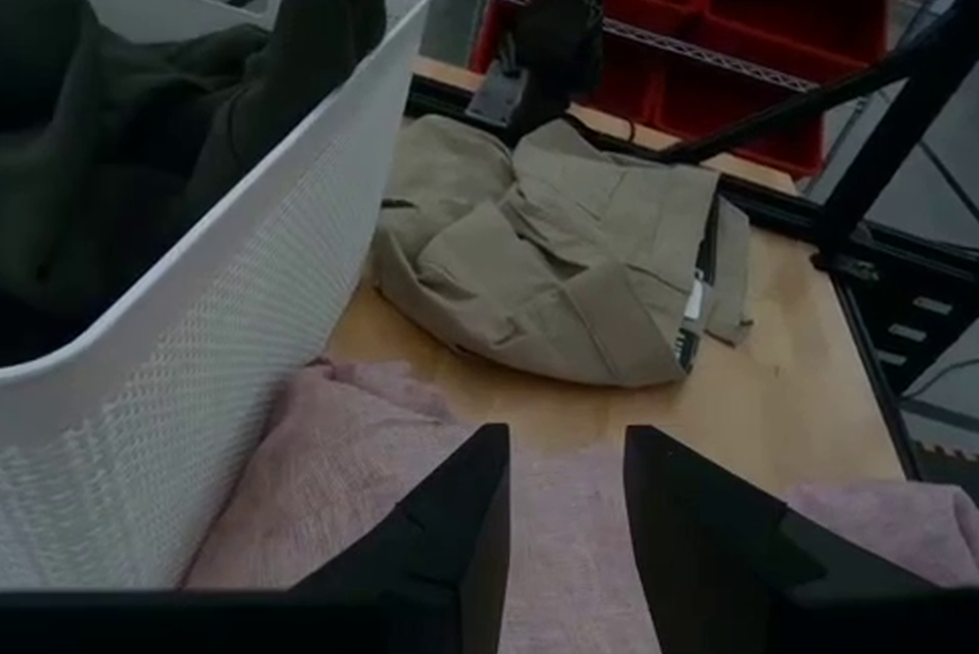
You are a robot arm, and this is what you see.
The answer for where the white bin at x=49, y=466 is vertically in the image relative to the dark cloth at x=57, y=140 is down.
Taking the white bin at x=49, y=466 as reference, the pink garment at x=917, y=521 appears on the right side in the photo.
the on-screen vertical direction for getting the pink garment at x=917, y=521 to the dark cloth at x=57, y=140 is up
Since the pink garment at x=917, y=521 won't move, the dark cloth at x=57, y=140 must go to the right in the image to meet it.
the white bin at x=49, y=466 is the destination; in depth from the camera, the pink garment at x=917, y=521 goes closer
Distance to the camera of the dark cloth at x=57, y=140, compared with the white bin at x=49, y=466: farther.
